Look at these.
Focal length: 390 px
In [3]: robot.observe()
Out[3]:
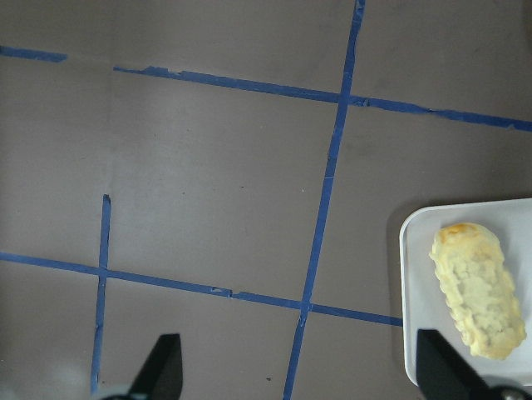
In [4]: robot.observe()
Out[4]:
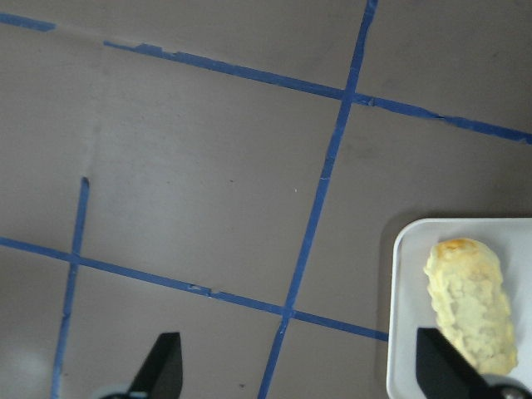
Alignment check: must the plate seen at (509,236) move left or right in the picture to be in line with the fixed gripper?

Left

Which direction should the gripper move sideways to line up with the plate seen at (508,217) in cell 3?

Right

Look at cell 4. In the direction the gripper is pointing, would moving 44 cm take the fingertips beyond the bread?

Yep

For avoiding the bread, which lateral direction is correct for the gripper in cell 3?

Left

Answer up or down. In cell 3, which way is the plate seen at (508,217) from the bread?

Up

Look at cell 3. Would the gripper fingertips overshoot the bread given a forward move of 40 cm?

Yep

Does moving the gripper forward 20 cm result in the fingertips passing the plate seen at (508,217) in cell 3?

Nope

